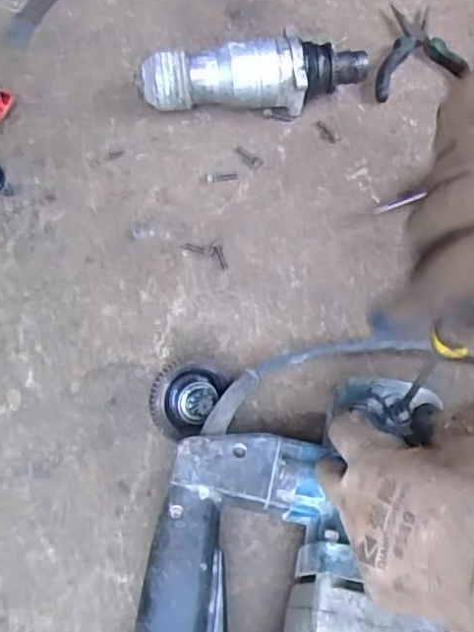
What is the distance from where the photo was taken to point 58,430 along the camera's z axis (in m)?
0.475

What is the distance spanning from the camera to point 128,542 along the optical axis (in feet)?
1.453

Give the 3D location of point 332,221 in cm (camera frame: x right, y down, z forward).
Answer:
(8.8, -8.8, 57.1)

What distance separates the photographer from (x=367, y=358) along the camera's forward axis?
50.7 centimetres

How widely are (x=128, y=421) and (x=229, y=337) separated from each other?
106 mm

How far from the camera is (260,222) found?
565 millimetres

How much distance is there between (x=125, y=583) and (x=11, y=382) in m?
0.176

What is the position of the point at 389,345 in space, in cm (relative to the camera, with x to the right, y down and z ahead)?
(12.1, 2.3, 49.3)

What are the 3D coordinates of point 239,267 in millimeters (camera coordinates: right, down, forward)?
(2, -43, 544)

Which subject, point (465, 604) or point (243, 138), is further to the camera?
point (243, 138)

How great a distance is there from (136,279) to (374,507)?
0.294m

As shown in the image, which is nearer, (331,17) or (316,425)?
(316,425)

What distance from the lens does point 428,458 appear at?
0.328m

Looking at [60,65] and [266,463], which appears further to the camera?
[60,65]

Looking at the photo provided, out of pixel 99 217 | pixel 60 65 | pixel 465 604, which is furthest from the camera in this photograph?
pixel 60 65

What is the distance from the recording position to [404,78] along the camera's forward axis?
0.658 meters

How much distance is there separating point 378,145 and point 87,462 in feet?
1.312

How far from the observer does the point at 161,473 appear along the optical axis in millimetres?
464

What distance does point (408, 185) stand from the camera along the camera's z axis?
591 mm

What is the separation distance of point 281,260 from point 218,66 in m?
0.197

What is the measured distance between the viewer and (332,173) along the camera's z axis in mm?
592

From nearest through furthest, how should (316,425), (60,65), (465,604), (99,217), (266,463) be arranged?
(465,604)
(266,463)
(316,425)
(99,217)
(60,65)

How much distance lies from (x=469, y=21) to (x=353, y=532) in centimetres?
61.6
